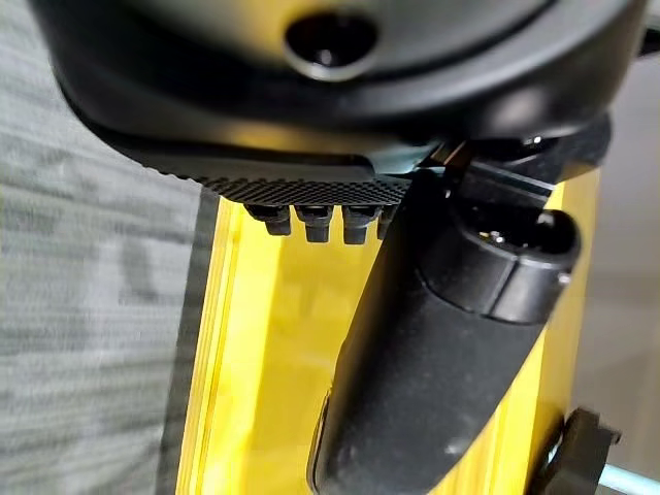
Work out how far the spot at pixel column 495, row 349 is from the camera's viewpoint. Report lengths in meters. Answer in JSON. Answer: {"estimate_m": 0.064}
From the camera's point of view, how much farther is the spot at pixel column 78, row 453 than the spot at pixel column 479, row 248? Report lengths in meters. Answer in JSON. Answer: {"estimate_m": 0.491}
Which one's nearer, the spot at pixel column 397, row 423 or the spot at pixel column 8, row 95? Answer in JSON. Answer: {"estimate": "spot at pixel column 397, row 423"}
